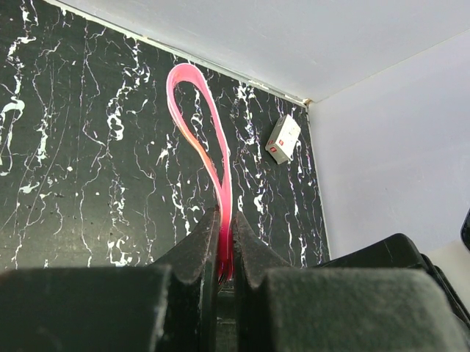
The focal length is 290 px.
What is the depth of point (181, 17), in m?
0.521
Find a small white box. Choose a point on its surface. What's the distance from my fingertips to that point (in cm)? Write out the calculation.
Where the fingertips would meet: pixel (226, 214), depth ≈ 14.9 cm
Small white box: pixel (283, 140), depth ≈ 66.5 cm
Ahead = object depth − fingertip depth = 66.5 − 14.9 = 51.6 cm
Right of the fingertips ≈ 12.7 cm
Down from the fingertips ≈ -10.5 cm
Total distance = √(ahead² + right² + down²) = √(51.6² + 12.7² + (-10.5)²) = 54.2 cm
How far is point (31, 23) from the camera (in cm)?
40.3
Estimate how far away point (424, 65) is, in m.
0.659
